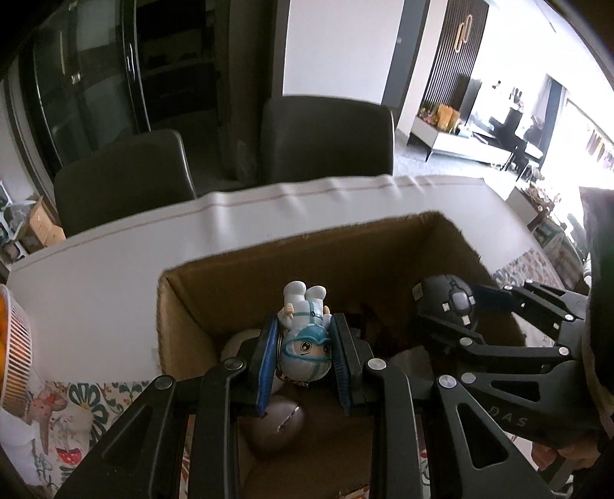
The small figurine at [303, 359] width? Answer in a sentence.
The real width of the small figurine at [303, 359] is roughly 20 mm.
In terms of distance to the camera, which is greater: the cardboard box at [369, 267] or the small figurine at [303, 359]? Answer in a sentence.
Of the cardboard box at [369, 267] and the small figurine at [303, 359], the one farther from the camera is the cardboard box.
